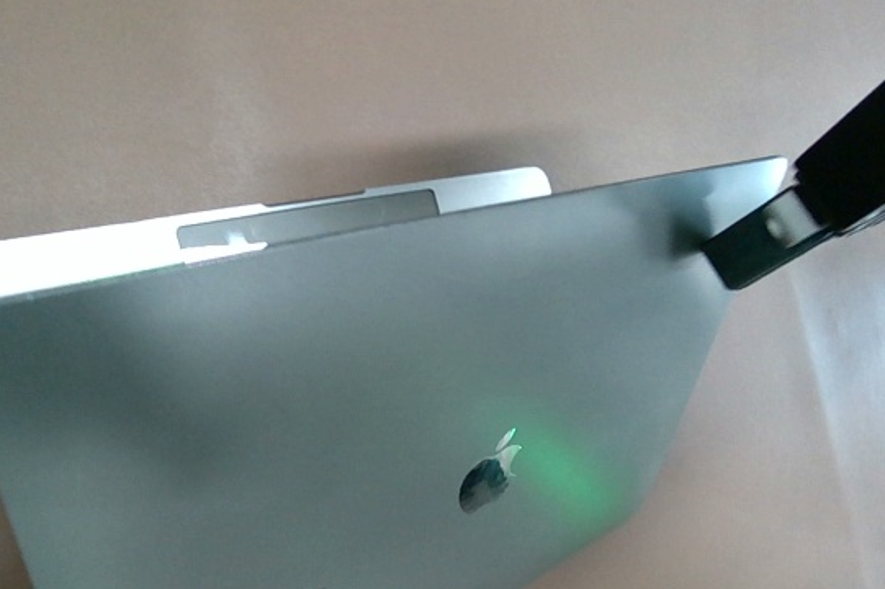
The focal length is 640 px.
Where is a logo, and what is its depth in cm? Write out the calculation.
Position in the image: (486, 480)
Opposite edges: (461, 506), (521, 446)
Span in the image = √((521 − 461)² + (506 − 446)²) = 85 px
Physical span ≈ 3.8 cm
Distance = focal length × physical span ÷ span in the image = 640 × 3.8 ÷ 85 = 28.6 cm
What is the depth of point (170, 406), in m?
0.163
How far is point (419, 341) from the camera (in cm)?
21.0
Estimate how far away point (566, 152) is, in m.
0.377
